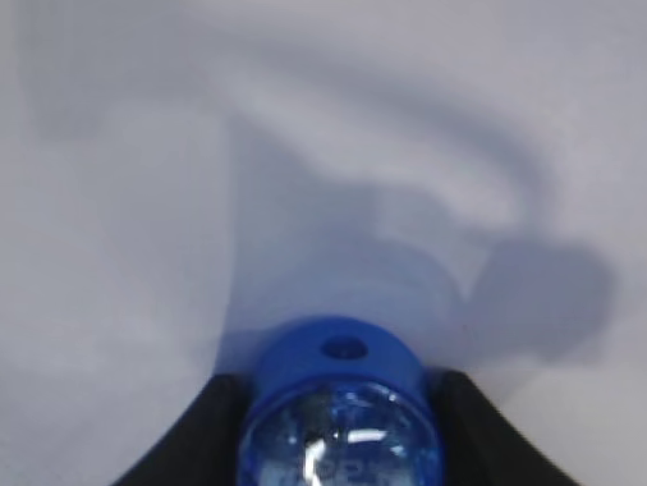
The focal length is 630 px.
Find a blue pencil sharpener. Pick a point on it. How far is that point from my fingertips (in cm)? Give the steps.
Where the fingertips would meet: at (334, 391), depth ≈ 12.1 cm
Blue pencil sharpener: at (339, 443), depth ≈ 10.0 cm
Ahead = object depth - fingertip depth = 10.0 - 12.1 = -2.1 cm
Right of the fingertips ≈ 0.1 cm
Down from the fingertips ≈ 0.4 cm
Distance = √(ahead² + right² + down²) = √((-2.1)² + 0.1² + 0.4²) = 2.1 cm
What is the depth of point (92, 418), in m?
0.123
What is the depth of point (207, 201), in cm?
10.5
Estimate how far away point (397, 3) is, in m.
0.092
